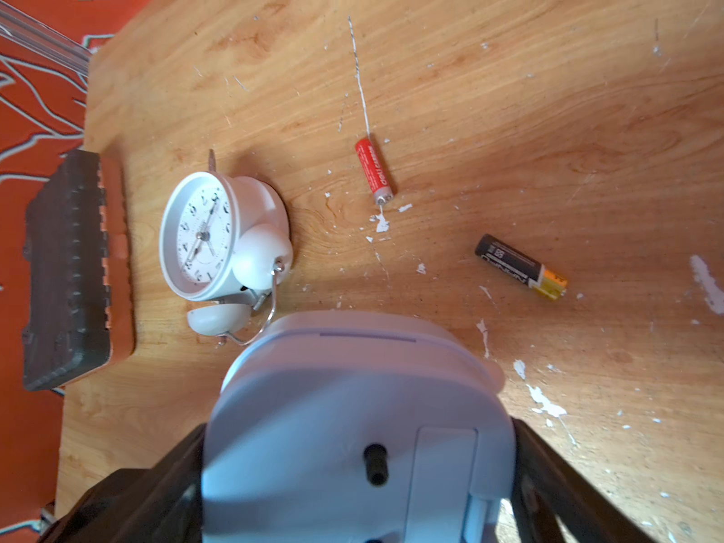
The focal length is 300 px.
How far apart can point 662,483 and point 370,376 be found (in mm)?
170

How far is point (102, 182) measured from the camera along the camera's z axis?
1.316 feet

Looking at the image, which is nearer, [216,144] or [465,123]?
[465,123]

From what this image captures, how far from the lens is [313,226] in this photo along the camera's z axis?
259mm

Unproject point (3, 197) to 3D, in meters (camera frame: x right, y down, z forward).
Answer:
(-0.566, -0.109, 0.476)

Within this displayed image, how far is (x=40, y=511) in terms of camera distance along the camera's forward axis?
1.569ft

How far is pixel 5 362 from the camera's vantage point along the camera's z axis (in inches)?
18.27

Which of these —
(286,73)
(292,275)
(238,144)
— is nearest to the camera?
(292,275)

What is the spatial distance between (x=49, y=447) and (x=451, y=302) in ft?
2.23

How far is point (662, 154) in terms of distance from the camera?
0.15 m

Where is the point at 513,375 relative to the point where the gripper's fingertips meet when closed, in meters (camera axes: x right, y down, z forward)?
(0.087, 0.007, 0.081)

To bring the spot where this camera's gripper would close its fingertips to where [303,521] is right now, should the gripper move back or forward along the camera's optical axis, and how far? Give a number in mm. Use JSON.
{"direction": "back", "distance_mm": 20}

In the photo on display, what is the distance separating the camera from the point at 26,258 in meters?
0.44

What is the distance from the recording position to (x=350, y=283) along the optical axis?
0.24m

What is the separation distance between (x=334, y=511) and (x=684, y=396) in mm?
171

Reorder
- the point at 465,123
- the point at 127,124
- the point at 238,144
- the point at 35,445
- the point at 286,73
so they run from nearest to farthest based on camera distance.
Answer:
the point at 465,123 → the point at 286,73 → the point at 238,144 → the point at 127,124 → the point at 35,445

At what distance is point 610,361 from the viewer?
0.16m

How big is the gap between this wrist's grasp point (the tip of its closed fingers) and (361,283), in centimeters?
14.2

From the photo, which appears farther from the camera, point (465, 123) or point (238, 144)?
point (238, 144)

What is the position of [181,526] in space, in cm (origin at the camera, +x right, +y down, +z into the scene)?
(-4.8, 6.3, 8.1)

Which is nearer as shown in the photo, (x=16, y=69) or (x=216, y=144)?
(x=216, y=144)

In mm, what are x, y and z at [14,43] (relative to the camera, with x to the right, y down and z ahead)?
(-579, -354, 496)

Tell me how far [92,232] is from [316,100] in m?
0.33

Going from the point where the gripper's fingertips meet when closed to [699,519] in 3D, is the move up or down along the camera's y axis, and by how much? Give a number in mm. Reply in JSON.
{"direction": "down", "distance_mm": 55}

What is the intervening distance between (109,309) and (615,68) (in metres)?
0.51

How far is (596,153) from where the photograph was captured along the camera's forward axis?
0.544ft

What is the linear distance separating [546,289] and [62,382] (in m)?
0.54
